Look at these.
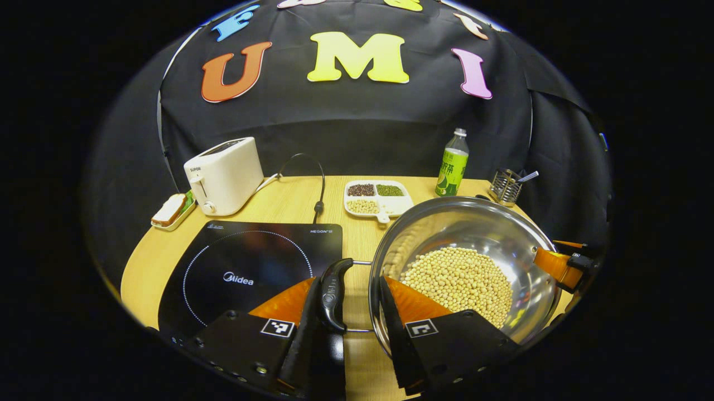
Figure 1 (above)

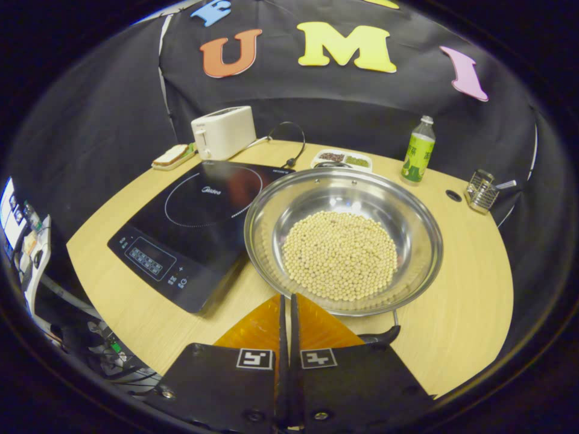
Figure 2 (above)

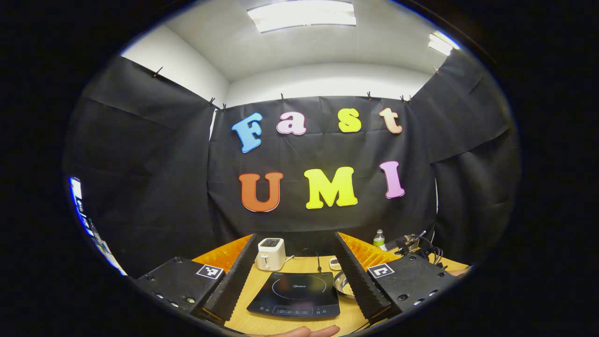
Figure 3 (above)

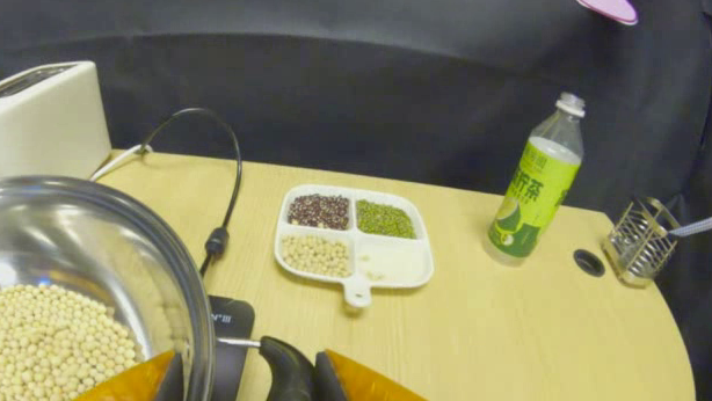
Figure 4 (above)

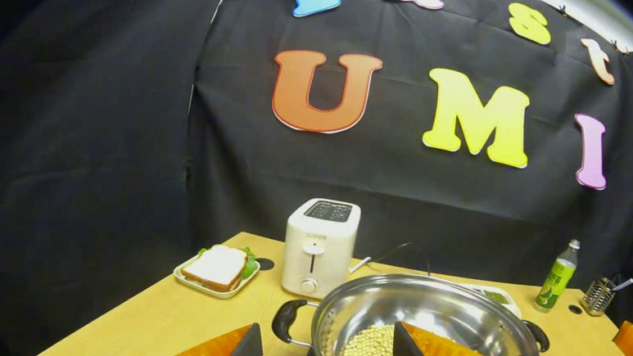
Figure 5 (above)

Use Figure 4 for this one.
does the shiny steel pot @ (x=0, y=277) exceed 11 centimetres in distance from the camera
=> Yes
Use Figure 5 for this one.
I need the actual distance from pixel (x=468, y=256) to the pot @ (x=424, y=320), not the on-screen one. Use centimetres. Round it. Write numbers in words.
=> Forty-nine centimetres
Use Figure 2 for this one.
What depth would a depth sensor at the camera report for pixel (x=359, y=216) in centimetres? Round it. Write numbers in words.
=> Thirty-three centimetres
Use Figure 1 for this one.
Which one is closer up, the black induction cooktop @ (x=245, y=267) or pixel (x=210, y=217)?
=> The black induction cooktop @ (x=245, y=267)
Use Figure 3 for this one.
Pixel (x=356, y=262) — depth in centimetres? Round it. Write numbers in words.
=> Eight centimetres
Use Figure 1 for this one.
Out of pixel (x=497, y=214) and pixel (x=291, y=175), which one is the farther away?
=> Pixel (x=291, y=175)
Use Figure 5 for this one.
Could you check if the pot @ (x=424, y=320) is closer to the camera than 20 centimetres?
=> No
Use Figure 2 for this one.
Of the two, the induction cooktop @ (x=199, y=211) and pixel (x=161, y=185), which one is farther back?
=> Pixel (x=161, y=185)
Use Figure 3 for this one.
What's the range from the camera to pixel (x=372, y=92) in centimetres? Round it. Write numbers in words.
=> One hundred eighteen centimetres
